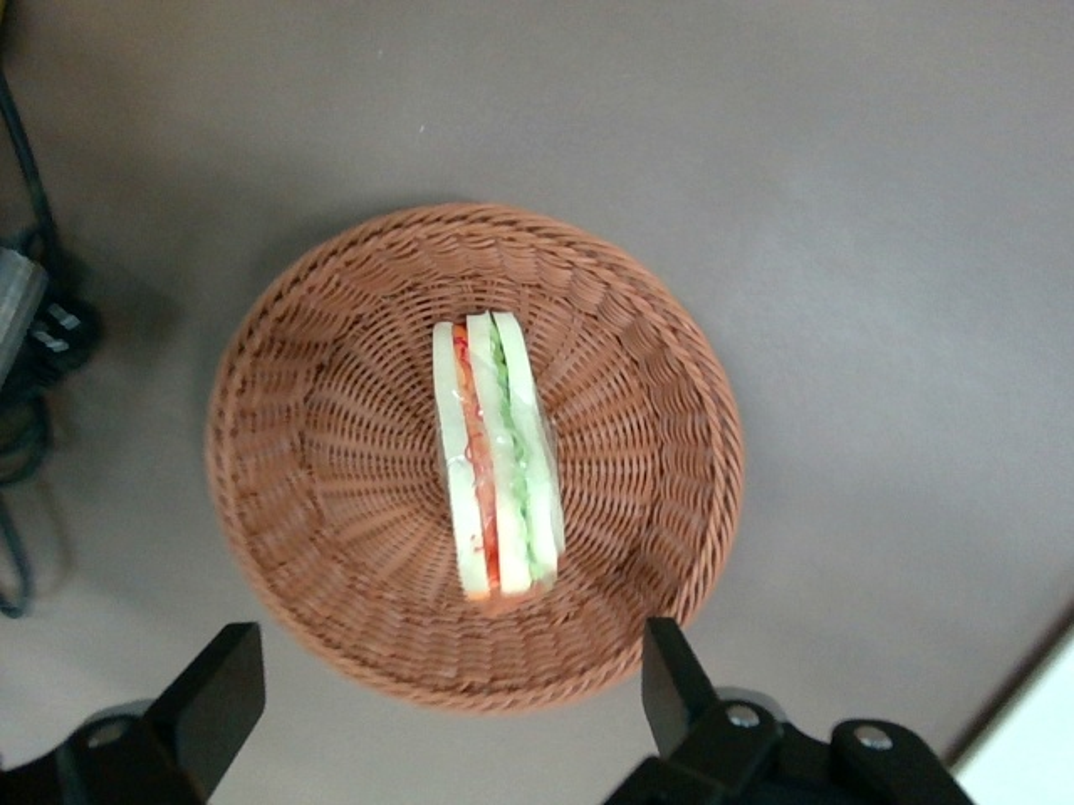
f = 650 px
Q: With the sandwich as the goal, is the required motion of the basket at [326, 482] to the left or to the right in the image?
A: right
Q: Compared with 9.7 cm, is the sandwich narrower? (yes/no)
A: yes
